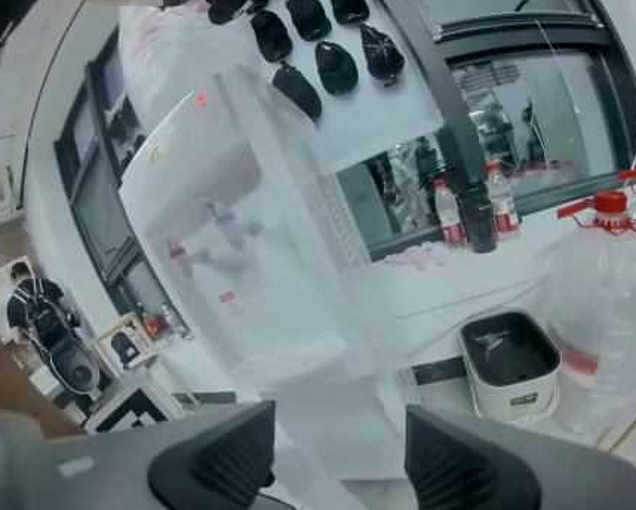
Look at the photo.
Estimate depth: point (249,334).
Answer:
Maybe 367 mm.
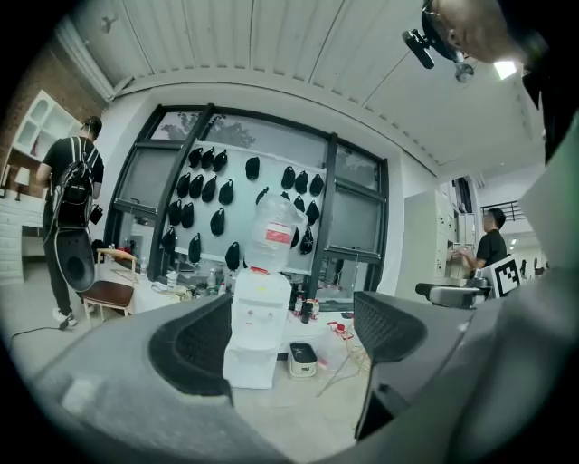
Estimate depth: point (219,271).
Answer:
Maybe 1327 mm.
